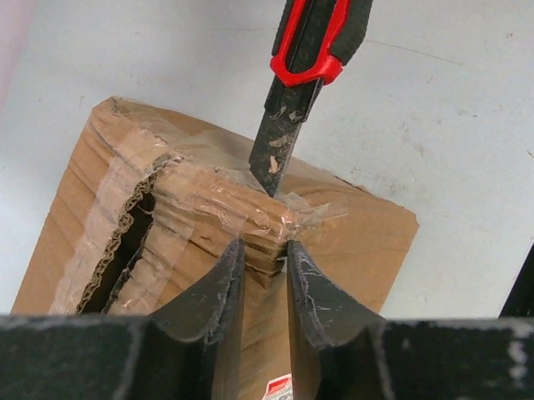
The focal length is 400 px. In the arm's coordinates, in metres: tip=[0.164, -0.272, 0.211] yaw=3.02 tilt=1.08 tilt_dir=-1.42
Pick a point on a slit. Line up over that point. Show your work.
Slit: pixel (121, 246)
Spot straight below the gripper: (267, 249)
Gap right in the image ≈ -0.069 m
Gap up in the image ≈ 0.002 m
Image right, in the arm's axes = (cos(yaw), sin(yaw)) = (cos(3.02), sin(3.02)) = (-0.993, 0.121)
Image up, in the arm's axes = (-sin(yaw), cos(yaw)) = (-0.121, -0.993)
Move = gap right × image right + gap up × image up = -0.069 × (-0.993, 0.121) + 0.002 × (-0.121, -0.993) = (0.068, -0.010) m
Target = tip + move = (0.164, -0.272) + (0.068, -0.010) = (0.232, -0.282) m
Length of the move = √(0.068² + (-0.010)²) = 0.069 m
Already lined up (within 0.02 m)? 0.069 ≥ 0.02, so no
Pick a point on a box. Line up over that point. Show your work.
Box: pixel (345, 243)
Spot straight below the gripper: (267, 249)
Gap right in the image ≈ 0.015 m
Gap up in the image ≈ 0.003 m
Image right, in the arm's axes = (cos(yaw), sin(yaw)) = (cos(3.02), sin(3.02)) = (-0.993, 0.121)
Image up, in the arm's axes = (-sin(yaw), cos(yaw)) = (-0.121, -0.993)
Move = gap right × image right + gap up × image up = 0.015 × (-0.993, 0.121) + 0.003 × (-0.121, -0.993) = (-0.015, -0.001) m
Target = tip + move = (0.164, -0.272) + (-0.015, -0.001) = (0.149, -0.273) m
Length of the move = √((-0.015)² + (-0.001)²) = 0.015 m
Already lined up (within 0.02 m)? 0.015 < 0.02, so yes
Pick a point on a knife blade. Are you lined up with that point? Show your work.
Knife blade: pixel (271, 161)
Spot straight below the gripper: (267, 249)
Gap right in the image ≈ 0.000 m
Gap up in the image ≈ 0.034 m
Image right, in the arm's axes = (cos(yaw), sin(yaw)) = (cos(3.02), sin(3.02)) = (-0.993, 0.121)
Image up, in the arm's axes = (-sin(yaw), cos(yaw)) = (-0.121, -0.993)
Move = gap right × image right + gap up × image up = 0.000 × (-0.993, 0.121) + 0.034 × (-0.121, -0.993) = (-0.004, -0.034) m
Target = tip + move = (0.164, -0.272) + (-0.004, -0.034) = (0.160, -0.306) m
Length of the move = √((-0.004)² + (-0.034)²) = 0.034 m
Lined up (within 0.02 m)? 0.034 ≥ 0.02, so no
